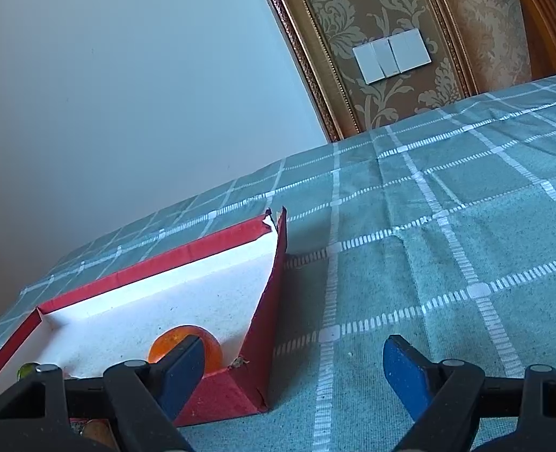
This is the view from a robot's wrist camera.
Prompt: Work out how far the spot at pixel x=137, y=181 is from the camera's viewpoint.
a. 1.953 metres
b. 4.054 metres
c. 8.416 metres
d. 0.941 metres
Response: d

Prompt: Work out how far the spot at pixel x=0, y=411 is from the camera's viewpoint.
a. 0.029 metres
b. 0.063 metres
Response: b

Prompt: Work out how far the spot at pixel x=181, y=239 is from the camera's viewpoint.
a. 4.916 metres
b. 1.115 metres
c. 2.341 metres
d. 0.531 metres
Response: d

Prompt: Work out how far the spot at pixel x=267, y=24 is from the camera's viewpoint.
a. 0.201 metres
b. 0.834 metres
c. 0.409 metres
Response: b

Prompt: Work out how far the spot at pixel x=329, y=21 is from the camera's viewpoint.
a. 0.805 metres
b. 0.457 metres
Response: a

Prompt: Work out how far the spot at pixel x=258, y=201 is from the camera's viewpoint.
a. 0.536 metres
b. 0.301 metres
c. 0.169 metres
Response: a

